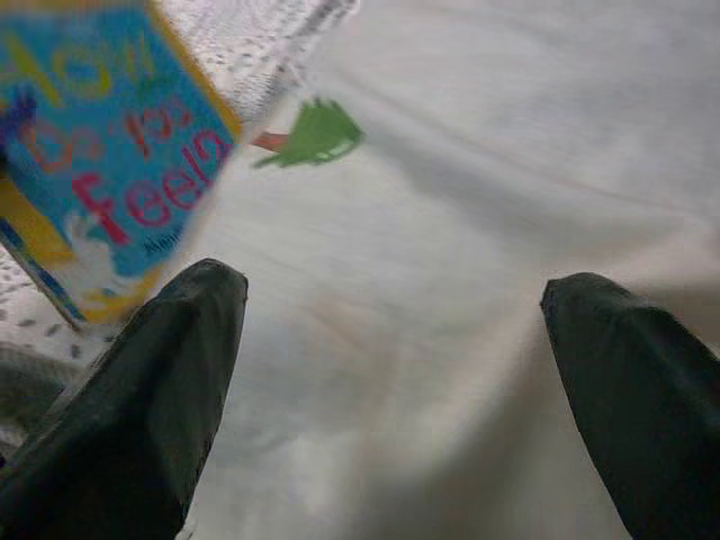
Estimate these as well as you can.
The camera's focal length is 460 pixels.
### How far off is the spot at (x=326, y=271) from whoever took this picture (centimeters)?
14.0 centimeters.

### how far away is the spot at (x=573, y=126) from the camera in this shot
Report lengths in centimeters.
13.3 centimeters.

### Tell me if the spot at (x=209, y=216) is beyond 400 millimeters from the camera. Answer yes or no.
No.

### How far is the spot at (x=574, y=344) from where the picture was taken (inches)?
3.5 inches.

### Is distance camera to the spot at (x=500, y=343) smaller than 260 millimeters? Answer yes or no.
Yes.

